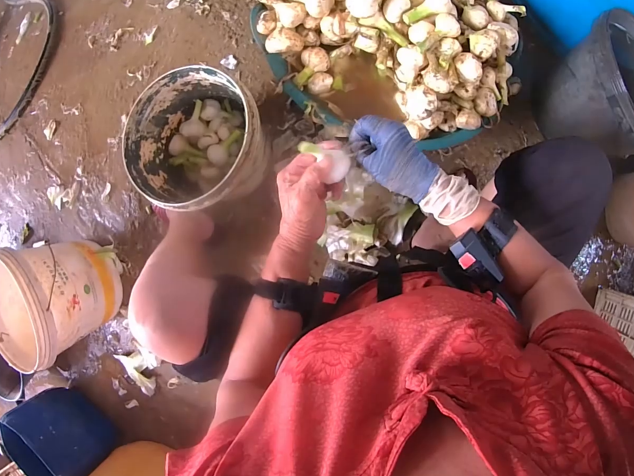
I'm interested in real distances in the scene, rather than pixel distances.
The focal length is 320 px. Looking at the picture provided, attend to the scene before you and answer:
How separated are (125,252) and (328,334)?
2.322ft

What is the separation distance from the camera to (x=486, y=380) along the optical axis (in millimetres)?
190

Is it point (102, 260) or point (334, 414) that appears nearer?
point (334, 414)

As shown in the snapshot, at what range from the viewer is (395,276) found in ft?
1.318

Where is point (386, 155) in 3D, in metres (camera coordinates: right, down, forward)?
(0.077, -0.090, 0.341)

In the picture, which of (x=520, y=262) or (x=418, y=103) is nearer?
(x=520, y=262)

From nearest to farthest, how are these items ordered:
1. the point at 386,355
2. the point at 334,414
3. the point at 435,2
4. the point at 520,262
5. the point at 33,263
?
the point at 334,414 → the point at 386,355 → the point at 520,262 → the point at 435,2 → the point at 33,263

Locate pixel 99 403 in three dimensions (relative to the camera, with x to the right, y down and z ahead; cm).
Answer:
(-74.3, 61.0, 83.7)

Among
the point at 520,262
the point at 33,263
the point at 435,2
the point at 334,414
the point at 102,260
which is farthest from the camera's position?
the point at 102,260

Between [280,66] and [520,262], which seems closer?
[520,262]

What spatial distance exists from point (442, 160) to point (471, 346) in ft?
1.894

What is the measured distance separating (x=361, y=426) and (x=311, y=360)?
8.9 centimetres

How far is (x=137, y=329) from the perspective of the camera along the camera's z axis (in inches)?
13.05

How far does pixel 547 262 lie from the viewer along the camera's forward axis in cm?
30.3

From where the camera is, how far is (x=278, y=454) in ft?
0.633

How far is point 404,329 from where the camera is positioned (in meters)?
0.258

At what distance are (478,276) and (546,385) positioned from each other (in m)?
0.164

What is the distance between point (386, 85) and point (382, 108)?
0.050 m

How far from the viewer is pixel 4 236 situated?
76.9 centimetres

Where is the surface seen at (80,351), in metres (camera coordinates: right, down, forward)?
(-0.768, 0.399, 0.809)

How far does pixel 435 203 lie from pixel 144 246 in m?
0.727

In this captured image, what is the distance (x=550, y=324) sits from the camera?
230mm

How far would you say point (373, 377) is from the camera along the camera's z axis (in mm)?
230
